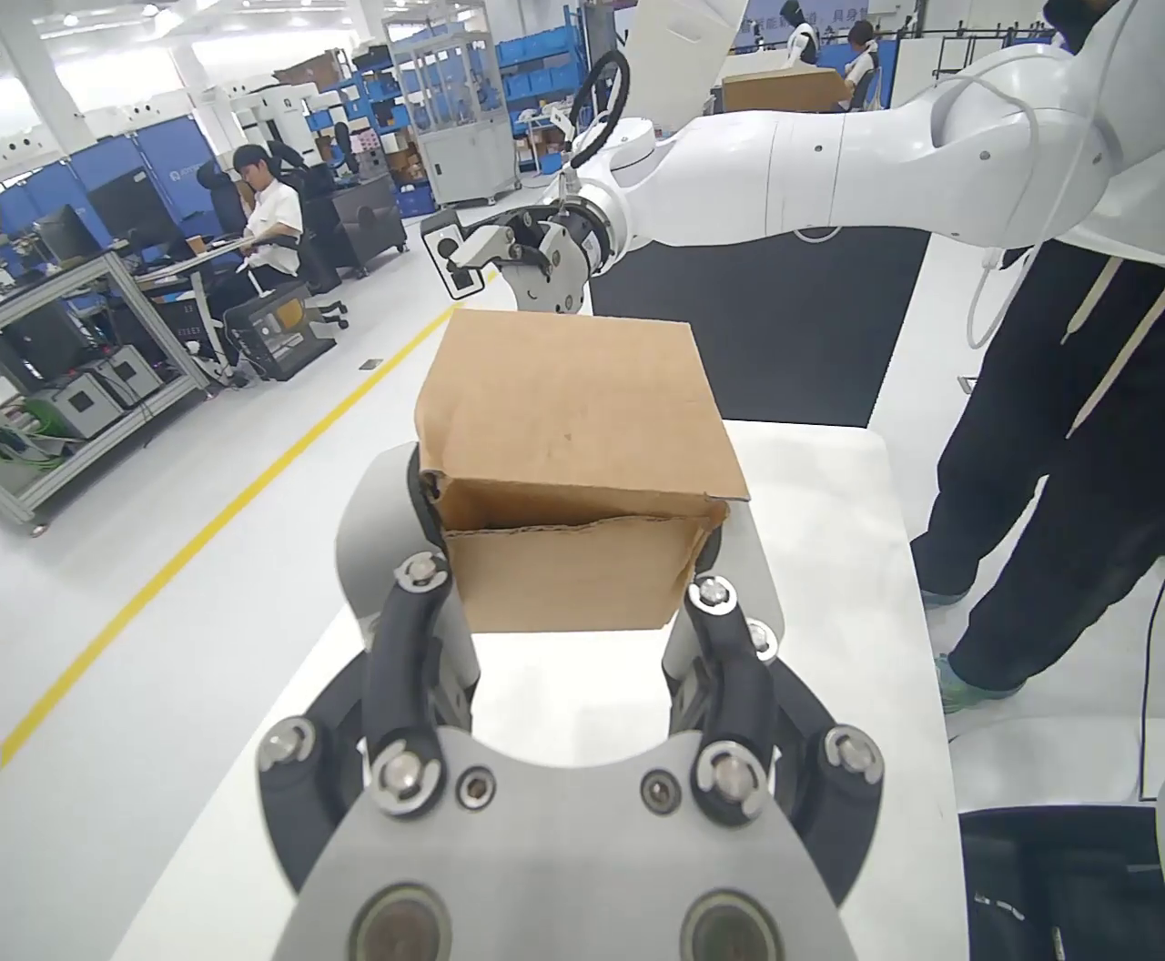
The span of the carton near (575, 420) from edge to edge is 7.6 cm.
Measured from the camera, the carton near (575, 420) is 11.2 cm away.
